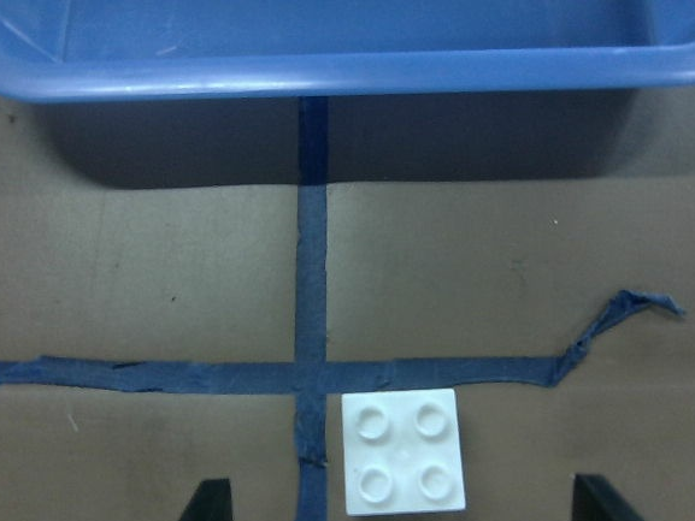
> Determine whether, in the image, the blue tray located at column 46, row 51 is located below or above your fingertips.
Above.
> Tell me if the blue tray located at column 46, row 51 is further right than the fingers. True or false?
False.
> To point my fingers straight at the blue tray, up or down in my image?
Up.
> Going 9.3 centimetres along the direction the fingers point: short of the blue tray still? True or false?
False.
